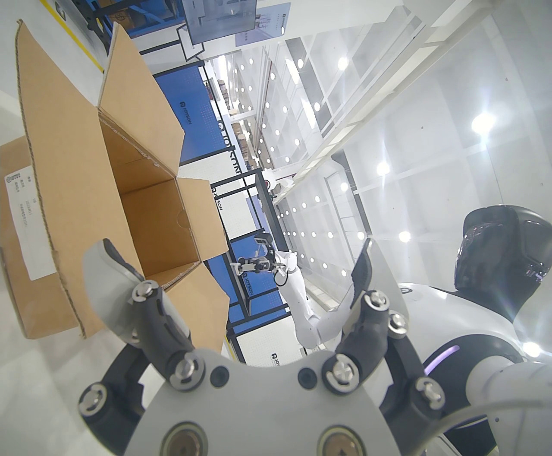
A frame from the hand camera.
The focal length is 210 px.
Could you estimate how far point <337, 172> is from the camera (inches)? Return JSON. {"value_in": 242.9}
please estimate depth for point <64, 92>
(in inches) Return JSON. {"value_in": 6.0}
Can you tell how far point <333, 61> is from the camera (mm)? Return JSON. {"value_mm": 4611}
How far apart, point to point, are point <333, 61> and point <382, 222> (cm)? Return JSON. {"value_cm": 404.9}
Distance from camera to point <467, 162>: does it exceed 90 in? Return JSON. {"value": true}
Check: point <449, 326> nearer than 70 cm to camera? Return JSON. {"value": true}
